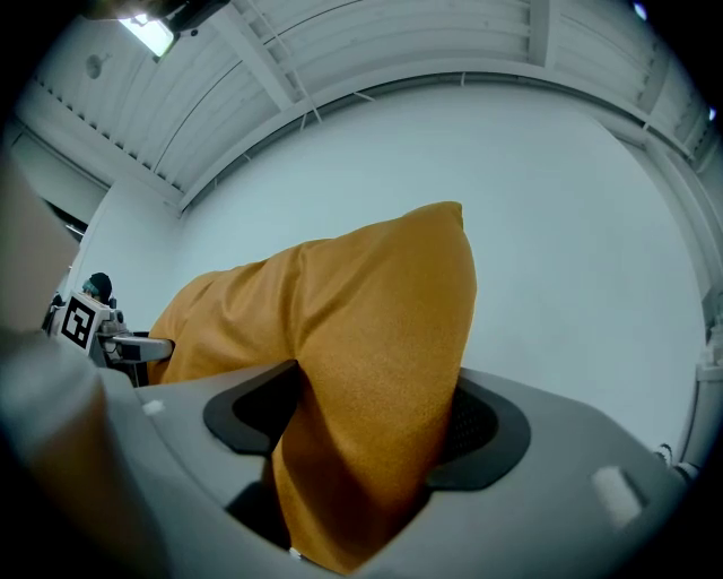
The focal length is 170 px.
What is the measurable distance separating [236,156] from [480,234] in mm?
1835

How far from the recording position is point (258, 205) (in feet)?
2.604

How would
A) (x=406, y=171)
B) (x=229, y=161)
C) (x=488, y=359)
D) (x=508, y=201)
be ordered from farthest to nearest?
(x=229, y=161) → (x=406, y=171) → (x=508, y=201) → (x=488, y=359)

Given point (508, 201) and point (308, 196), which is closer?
point (508, 201)

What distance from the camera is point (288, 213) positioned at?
0.656m

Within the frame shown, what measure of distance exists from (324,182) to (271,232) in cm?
30.4

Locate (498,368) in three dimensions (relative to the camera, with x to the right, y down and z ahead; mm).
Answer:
(276, 168, 274)

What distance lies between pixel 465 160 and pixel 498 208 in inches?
8.98

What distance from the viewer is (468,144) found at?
0.462 meters

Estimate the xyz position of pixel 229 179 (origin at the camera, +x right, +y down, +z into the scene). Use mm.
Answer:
(-1225, -980, 1188)

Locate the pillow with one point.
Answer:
(373, 305)

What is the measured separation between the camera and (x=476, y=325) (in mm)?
317

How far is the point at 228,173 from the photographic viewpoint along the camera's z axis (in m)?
1.255

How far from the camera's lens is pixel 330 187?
613 mm

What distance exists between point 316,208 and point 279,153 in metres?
0.824

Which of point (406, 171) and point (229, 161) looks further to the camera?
point (229, 161)

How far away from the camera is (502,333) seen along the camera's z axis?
29.2cm

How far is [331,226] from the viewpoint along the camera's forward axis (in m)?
0.539
